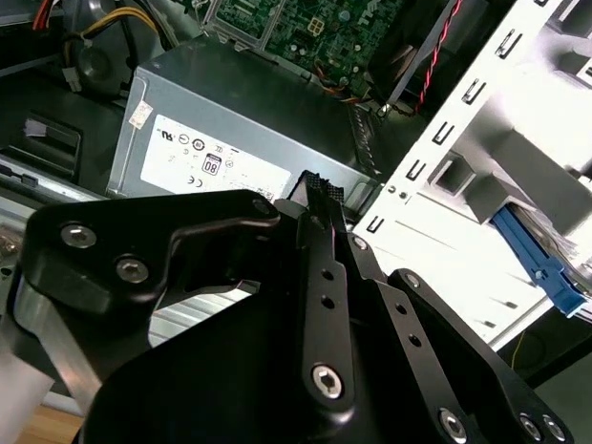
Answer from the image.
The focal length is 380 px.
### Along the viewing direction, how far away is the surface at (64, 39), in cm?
The camera is 29.7cm from the surface at (64, 39).

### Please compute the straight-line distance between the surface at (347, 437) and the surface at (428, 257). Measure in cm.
Estimated: 40.2cm.

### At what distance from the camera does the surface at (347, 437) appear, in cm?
It's 6.3cm away.

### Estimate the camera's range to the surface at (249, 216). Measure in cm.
Its depth is about 10.4cm.

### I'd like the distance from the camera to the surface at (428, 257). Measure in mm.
It's roughly 437mm from the lens.

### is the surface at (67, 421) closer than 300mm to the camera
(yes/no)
no

